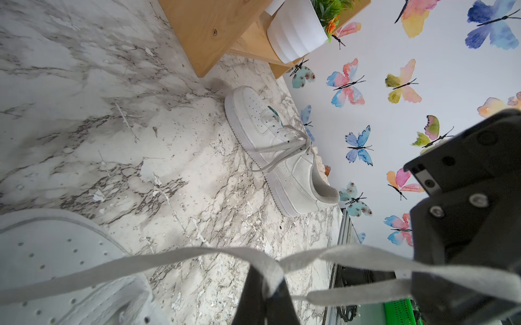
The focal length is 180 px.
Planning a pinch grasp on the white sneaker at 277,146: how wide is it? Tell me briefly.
Maybe 4.4 inches.
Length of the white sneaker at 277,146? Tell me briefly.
10.4 inches end to end.
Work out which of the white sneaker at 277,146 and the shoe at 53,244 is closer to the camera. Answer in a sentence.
It's the shoe.
